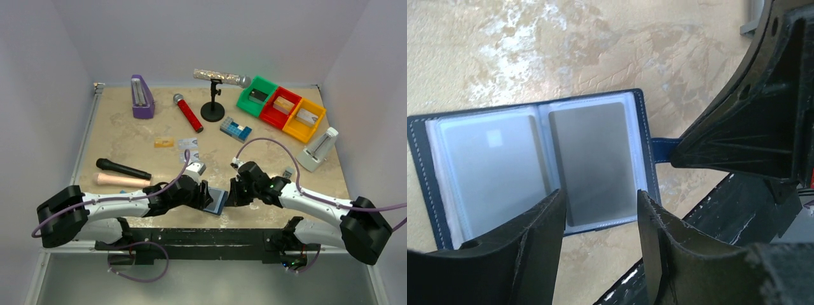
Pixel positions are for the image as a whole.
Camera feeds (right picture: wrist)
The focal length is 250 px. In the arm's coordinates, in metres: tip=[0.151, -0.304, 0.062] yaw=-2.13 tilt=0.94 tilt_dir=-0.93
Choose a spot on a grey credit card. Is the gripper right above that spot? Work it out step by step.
Grey credit card: pixel (591, 162)
Spot straight below the gripper: (587, 191)
Gap right in the picture ≈ 0.004 m
Gap up in the picture ≈ 0.019 m
Picture right, in the arm's axes = (cos(yaw), sin(yaw)) = (cos(-2.13), sin(-2.13)) = (-0.531, -0.848)
Picture up, in the arm's axes = (-sin(yaw), cos(yaw)) = (0.848, -0.531)
Move = gap right × picture right + gap up × picture up = 0.004 × (-0.531, -0.848) + 0.019 × (0.848, -0.531) = (0.014, -0.013) m
New position = tip + move = (0.151, -0.304) + (0.014, -0.013) = (0.165, -0.317) m
Length of the move = √(0.014² + (-0.013)²) = 0.019 m
Lined up (within 0.02 m)? 0.019 < 0.02, so yes
